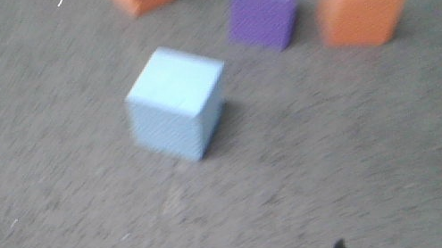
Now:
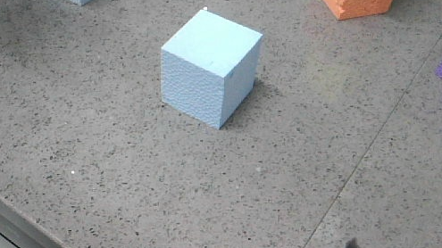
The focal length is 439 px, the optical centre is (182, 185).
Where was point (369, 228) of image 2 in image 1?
[206, 190]
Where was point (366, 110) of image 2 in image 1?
hidden
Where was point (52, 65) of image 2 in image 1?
out of view
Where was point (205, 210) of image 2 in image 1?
[58, 226]
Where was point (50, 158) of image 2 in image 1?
out of view
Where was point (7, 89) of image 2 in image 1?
out of view
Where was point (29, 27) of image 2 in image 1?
out of view
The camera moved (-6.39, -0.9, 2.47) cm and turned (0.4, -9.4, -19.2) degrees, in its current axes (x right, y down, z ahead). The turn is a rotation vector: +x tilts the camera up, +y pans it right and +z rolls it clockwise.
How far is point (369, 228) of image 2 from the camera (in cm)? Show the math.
Same point in image 1: (206, 190)
Lens distortion: small
Without the rotation = (206, 190) rotated by (-0.4, 9.4, 19.2) degrees = (275, 213)
Parallax in x = 275 − 369 = -94 px
Pixels from centre = 275 − 182 = 93 px
Depth = (focal length × move right − pixels from centre × move ahead) ÷ parallax = (439 × (-6.39) − 93 × 2.47) ÷ (-94) = (-2805.21 − 229.71) ÷ (-94) = -3034.92 ÷ (-94) = 32.3 cm
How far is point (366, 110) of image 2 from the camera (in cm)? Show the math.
Same point in image 1: hidden, so can't triangulate
Depth ≈ 39.5 cm
